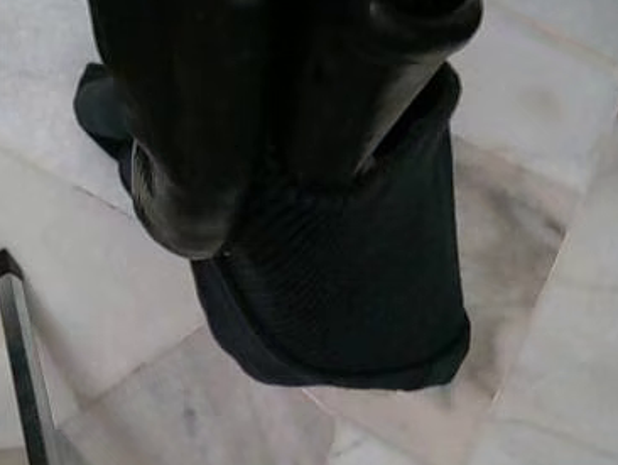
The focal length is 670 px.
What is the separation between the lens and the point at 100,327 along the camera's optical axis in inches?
26.29

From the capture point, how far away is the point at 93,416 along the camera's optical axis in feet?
2.264

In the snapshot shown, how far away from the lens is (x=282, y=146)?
74mm

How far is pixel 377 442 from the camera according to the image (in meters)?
0.750

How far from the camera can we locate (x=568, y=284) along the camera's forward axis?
0.733 m

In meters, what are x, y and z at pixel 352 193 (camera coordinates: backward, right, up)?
(-0.083, 0.005, 0.005)

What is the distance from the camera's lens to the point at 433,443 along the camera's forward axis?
760 millimetres

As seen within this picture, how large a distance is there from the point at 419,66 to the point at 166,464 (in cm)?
72.5

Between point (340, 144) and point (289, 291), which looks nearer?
point (340, 144)

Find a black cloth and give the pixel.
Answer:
(345,298)

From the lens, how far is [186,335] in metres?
0.685

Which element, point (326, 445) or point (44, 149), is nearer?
point (44, 149)

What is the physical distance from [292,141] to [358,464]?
0.735 meters

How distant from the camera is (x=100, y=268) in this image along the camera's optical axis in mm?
653

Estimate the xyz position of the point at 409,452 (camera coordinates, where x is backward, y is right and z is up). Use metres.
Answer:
(-0.759, 0.113, -0.247)

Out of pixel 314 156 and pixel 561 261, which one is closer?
pixel 314 156

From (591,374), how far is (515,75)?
339 millimetres
